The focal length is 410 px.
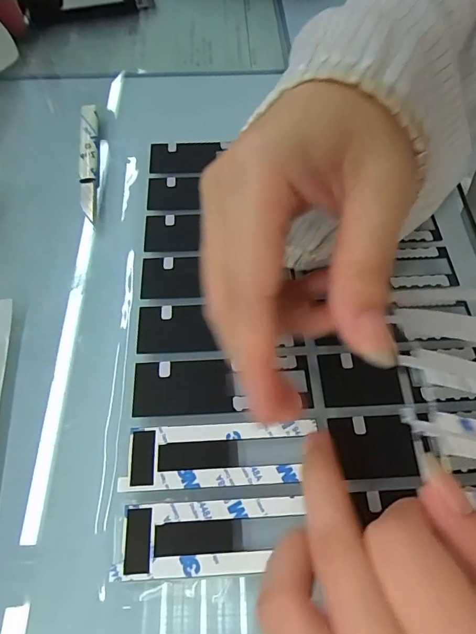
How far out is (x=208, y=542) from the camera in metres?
0.168

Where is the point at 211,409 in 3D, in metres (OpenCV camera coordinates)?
(-0.013, 0.045, 0.195)

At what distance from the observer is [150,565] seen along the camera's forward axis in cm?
16.3

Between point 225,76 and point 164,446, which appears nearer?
point 164,446

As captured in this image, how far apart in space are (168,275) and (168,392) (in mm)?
68

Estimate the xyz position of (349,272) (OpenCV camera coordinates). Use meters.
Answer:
(0.036, -0.015, 0.132)

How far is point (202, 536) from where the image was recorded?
16.9cm

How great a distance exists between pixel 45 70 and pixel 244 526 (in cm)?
37.3

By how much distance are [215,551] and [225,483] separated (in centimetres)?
2.6

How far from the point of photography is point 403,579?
0.110 metres

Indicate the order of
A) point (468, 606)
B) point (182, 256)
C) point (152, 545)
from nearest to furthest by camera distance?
1. point (468, 606)
2. point (152, 545)
3. point (182, 256)

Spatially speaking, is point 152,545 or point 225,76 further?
point 225,76

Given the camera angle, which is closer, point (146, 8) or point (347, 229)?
point (347, 229)

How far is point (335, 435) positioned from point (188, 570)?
0.085m

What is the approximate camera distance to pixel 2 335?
21.5 centimetres

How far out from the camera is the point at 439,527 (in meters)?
0.125

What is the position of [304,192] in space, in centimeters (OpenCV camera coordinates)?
(2.2, -4.1, 13.2)

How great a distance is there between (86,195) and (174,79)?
0.141 metres

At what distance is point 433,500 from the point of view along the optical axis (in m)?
0.130

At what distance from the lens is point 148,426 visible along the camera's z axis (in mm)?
191

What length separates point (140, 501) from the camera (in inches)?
6.89

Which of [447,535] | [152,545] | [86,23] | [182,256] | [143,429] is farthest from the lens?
[86,23]
